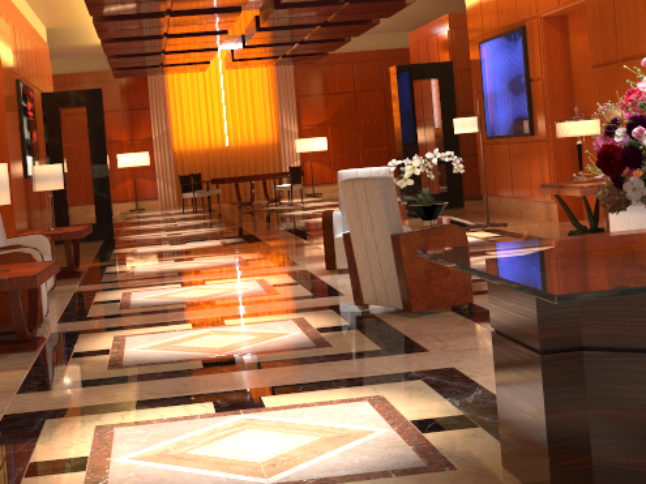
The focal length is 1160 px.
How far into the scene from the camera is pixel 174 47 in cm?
2096

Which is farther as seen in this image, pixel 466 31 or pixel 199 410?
pixel 466 31

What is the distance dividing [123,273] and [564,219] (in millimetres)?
5774

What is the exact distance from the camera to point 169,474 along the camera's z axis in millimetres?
4422

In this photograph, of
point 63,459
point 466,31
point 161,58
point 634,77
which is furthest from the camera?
point 161,58

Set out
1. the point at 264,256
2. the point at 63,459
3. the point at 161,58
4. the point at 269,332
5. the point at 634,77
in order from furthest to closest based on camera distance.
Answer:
the point at 161,58 > the point at 264,256 > the point at 634,77 > the point at 269,332 > the point at 63,459

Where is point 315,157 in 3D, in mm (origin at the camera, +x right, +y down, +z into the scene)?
(-215, -2282, 30977)

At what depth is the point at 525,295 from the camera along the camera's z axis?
3744 mm

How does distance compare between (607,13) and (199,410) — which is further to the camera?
(607,13)

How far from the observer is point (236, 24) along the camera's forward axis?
84.4 ft

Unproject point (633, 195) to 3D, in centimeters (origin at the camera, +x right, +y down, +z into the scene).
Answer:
(103, -16, 387)

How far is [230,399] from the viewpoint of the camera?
5680mm

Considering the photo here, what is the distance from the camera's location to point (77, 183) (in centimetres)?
3009

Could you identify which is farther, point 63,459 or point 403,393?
point 403,393

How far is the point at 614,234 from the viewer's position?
15.3 feet

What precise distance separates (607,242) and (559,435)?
3.20 feet

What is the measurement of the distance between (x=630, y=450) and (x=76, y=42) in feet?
80.6

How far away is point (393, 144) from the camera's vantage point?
3127 centimetres

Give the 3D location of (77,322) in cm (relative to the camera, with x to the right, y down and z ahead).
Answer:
(-191, 63, 895)

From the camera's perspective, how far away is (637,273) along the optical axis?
11.2 ft

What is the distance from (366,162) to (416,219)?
20994 mm

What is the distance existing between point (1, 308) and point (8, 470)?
4.23 metres

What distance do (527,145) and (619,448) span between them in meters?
12.3
